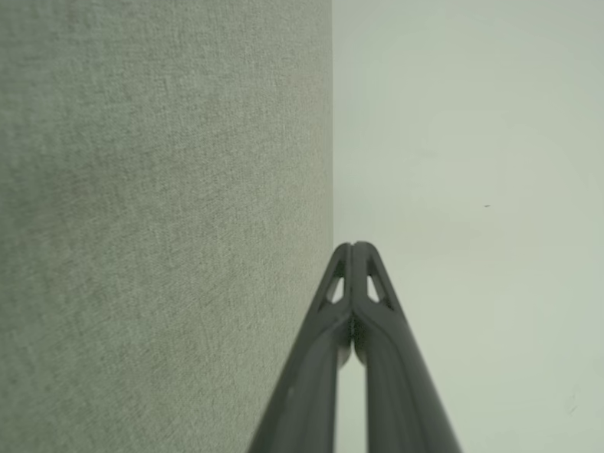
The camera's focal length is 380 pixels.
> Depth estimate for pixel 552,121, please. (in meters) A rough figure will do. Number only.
0.33
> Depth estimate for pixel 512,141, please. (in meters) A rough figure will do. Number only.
0.34
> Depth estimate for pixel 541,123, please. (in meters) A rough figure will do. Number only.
0.33
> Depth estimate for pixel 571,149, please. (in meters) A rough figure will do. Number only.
0.33
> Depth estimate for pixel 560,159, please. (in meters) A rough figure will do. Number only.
0.33
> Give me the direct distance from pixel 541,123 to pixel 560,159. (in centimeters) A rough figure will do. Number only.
4
